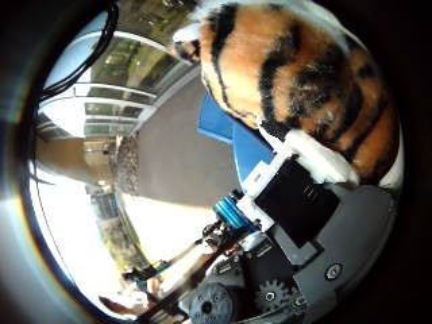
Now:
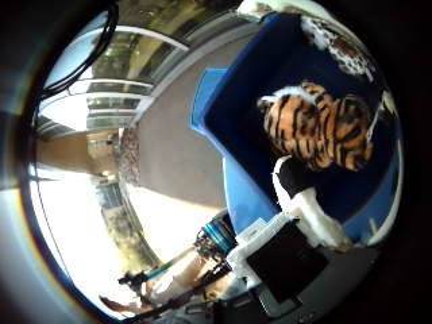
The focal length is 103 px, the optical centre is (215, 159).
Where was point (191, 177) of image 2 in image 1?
[192, 181]
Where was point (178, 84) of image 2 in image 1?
[180, 96]
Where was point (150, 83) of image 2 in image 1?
[153, 92]
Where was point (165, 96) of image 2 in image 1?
[167, 107]
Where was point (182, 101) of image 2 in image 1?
[185, 112]
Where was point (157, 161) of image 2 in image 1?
[157, 168]
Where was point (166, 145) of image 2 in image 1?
[168, 152]
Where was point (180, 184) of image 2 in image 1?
[181, 189]
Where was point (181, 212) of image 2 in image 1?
[182, 218]
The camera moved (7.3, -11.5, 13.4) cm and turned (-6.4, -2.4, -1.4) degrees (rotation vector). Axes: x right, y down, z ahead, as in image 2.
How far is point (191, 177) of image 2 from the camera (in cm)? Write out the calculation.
In image 1: (192, 181)
Lens distortion: small
Corrected for the turn = (192, 181) rotated by (6.4, 2.4, 1.4) degrees = (196, 169)
Parallax in y = 169 - 177 = -8 px, too small to triangulate
Depth by eye: about 158.4 cm
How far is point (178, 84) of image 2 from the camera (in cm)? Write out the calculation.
In image 1: (180, 96)
Lens distortion: too large to triangulate
Depth by eye: about 149.6 cm
